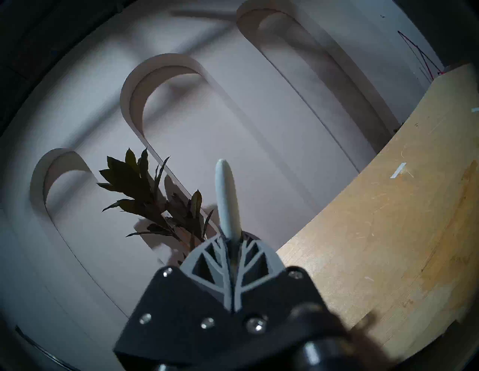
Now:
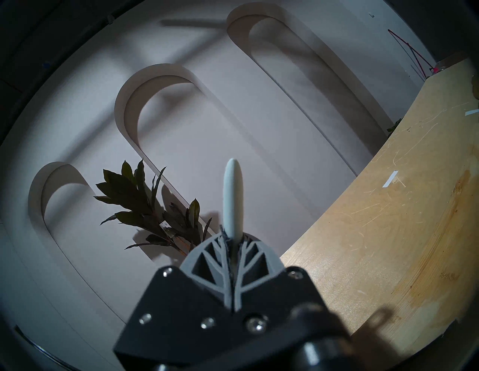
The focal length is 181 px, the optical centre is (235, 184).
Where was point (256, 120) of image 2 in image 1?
[263, 113]
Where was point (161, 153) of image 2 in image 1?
[166, 144]
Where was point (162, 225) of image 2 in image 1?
[163, 215]
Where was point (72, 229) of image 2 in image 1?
[73, 216]
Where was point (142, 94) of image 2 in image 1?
[149, 83]
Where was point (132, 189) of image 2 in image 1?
[135, 177]
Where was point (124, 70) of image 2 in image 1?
[132, 58]
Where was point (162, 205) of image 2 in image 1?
[165, 195]
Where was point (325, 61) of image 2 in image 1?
[334, 58]
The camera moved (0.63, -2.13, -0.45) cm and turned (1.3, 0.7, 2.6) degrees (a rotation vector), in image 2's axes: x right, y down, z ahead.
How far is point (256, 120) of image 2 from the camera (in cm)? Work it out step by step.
Same point in image 1: (263, 113)
Lens distortion: small
Corrected for the turn = (263, 113) rotated by (-1.3, -0.7, -2.6) degrees = (257, 117)
Shift in y = 117 - 120 = -3 px, too small to triangulate
Depth by eye ~ 152.6 cm
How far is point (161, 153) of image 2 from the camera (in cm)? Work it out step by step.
Same point in image 1: (166, 144)
Lens distortion: small
Corrected for the turn = (166, 144) rotated by (-1.3, -0.7, -2.6) degrees = (162, 151)
Shift in y = 151 - 153 = -2 px, too small to triangulate
Depth by eye ~ 164.2 cm
